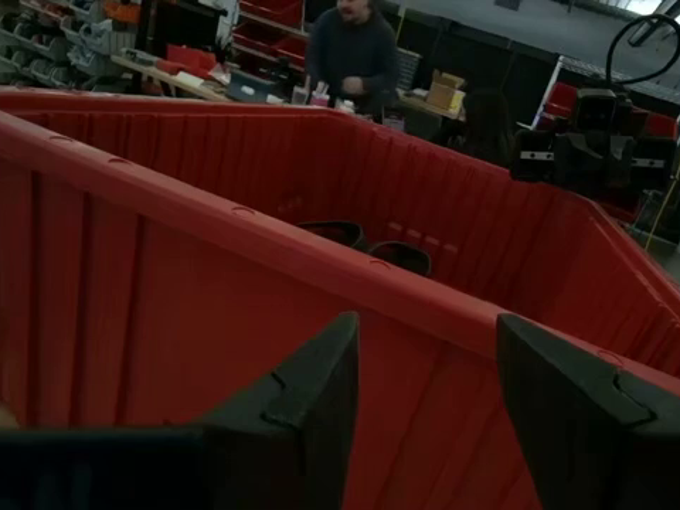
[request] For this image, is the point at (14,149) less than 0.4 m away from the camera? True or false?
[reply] true
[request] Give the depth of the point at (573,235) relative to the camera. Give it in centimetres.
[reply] around 55.2 cm
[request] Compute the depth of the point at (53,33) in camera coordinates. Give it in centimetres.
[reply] around 276.8 cm
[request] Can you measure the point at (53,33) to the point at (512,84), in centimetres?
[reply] around 370.1 cm
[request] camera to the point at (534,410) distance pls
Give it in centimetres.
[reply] around 8.1 cm
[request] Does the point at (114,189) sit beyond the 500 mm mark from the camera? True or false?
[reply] false
